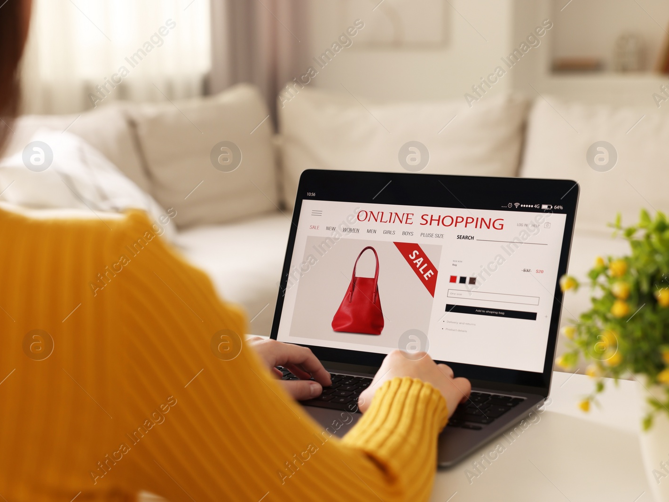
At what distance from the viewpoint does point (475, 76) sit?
3.56 m

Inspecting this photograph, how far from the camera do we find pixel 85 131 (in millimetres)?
2319

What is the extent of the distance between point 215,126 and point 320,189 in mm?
1688

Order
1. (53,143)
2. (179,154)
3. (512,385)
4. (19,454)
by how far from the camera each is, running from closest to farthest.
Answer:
(19,454)
(512,385)
(53,143)
(179,154)

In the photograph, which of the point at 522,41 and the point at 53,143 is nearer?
the point at 53,143

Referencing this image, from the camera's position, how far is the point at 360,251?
3.13 ft

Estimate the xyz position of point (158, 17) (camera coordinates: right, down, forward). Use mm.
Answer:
(-810, -1074, 3177)

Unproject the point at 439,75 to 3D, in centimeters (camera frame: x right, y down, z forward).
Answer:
(55, -92, 365)

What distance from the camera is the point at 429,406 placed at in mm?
672

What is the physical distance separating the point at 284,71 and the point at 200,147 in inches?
56.9

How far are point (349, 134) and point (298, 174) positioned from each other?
258 millimetres

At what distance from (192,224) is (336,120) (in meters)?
0.67

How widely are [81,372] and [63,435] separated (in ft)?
0.15

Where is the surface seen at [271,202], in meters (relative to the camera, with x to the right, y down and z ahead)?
(-0.25, -0.19, 2.73)

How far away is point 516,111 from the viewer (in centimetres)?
241

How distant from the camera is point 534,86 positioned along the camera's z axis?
3.79m

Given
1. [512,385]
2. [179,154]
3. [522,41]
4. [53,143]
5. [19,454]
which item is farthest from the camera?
[522,41]

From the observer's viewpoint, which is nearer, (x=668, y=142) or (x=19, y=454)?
(x=19, y=454)

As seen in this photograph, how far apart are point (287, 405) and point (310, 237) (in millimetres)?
498

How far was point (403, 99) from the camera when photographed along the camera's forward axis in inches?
148

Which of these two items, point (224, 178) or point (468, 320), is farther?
point (224, 178)

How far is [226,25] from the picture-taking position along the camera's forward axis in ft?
11.5

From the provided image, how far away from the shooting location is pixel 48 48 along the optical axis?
2832 millimetres
